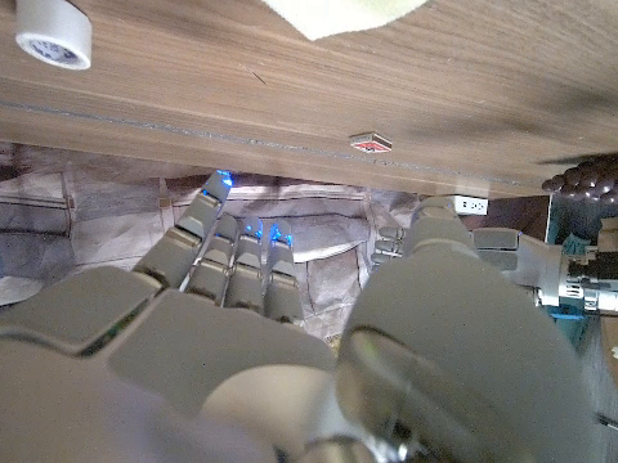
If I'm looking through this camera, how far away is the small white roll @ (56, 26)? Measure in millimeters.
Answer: 165 millimetres
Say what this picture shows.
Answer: A grey robotic hand with blue-lit fingertips reaches towards a wooden table with a few small objects on it.
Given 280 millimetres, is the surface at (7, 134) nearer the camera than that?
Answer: No
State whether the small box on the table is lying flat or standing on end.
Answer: Lying flat
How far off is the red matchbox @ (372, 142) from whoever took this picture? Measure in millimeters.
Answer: 403 millimetres
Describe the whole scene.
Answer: A grey robotic hand fills the lower part of the view, with another robotic hand partly visible to the right. Beyond them is a wooden tabletop holding a white roll, a small red-and-white box, a pale cloth-like piece and a dark, bumpy cluster at the right edge. Wrinkled, greyish fabric shows below the table's edge.
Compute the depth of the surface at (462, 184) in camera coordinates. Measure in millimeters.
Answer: 755 millimetres
